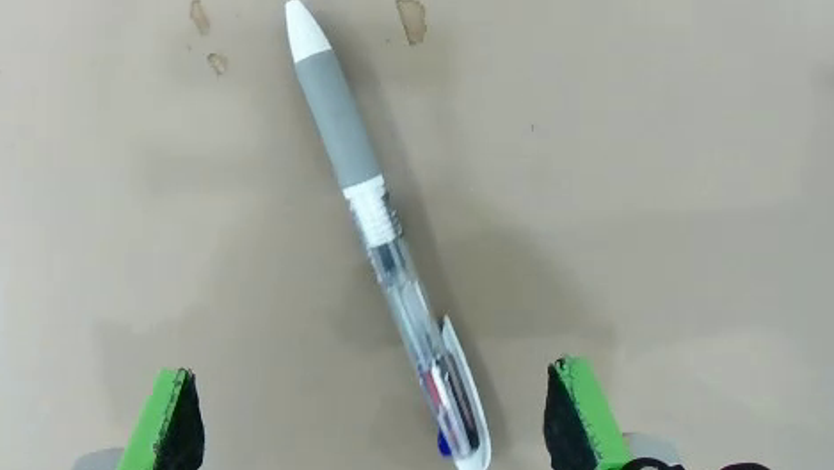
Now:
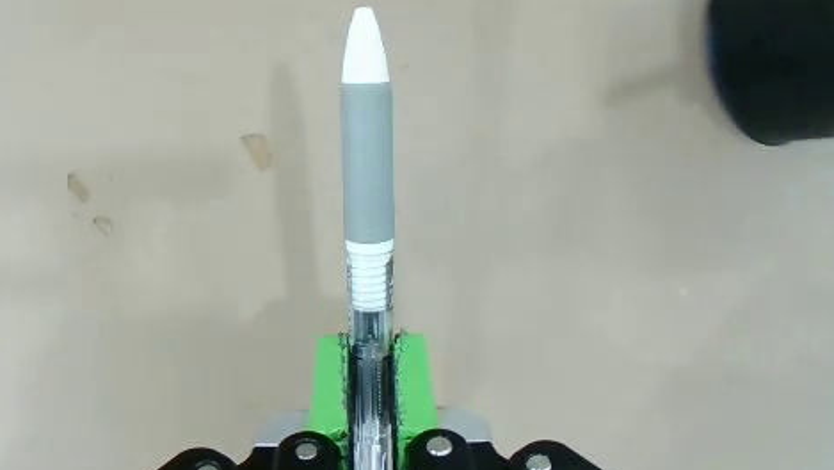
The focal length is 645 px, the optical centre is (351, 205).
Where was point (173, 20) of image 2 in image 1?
out of view
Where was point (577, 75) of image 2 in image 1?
[797, 38]
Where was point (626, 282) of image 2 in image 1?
[788, 296]
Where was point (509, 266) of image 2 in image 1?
[667, 235]
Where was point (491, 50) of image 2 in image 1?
out of view
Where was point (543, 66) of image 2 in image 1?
[762, 15]
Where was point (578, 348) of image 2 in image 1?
[714, 354]
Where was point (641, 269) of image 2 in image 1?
[807, 287]
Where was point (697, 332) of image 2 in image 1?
out of view
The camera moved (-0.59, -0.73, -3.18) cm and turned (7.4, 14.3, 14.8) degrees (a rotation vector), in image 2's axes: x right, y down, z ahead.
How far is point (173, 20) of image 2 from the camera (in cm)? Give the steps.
Match in image 1: out of view, so can't triangulate
Estimated depth ≈ 19.1 cm
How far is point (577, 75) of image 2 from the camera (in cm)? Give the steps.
Match in image 1: (797, 38)
Lens distortion: too large to triangulate
Estimated depth ≈ 21.3 cm
